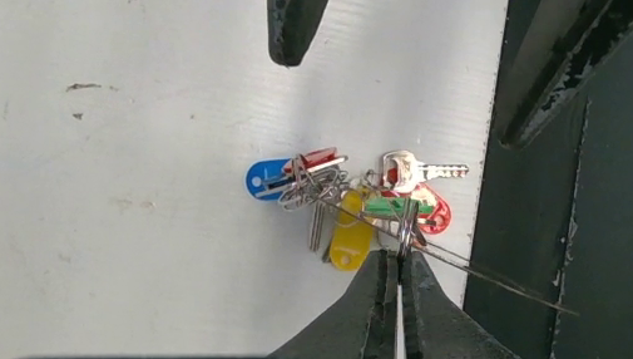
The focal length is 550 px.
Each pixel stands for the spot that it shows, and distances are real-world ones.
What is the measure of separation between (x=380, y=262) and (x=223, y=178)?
0.21m

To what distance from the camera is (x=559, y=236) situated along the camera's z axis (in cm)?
32.6

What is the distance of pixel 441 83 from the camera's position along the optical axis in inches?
12.88

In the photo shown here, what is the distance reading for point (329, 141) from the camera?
1.075 ft

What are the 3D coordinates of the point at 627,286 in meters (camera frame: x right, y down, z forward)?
(0.201, 0.070, 0.324)

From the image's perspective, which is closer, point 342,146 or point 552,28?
point 552,28

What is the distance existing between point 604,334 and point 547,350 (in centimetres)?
4.0

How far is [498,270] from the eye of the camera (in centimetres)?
32.6

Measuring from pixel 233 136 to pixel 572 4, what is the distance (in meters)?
0.26

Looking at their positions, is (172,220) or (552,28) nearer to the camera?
(552,28)

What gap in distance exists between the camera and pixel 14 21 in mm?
330

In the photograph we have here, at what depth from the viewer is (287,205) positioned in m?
0.32

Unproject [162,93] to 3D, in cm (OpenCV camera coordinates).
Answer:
(-8.6, -4.8, 32.9)

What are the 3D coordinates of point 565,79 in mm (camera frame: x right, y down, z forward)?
(44, -18, 90)

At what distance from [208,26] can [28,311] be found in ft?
0.62

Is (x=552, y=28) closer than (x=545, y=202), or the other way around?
(x=552, y=28)

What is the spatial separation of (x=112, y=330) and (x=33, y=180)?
9.4 centimetres

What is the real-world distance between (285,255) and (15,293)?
0.488ft

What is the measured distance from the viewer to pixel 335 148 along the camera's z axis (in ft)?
1.07

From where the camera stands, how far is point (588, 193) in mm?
325

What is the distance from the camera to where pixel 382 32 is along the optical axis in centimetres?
32.8
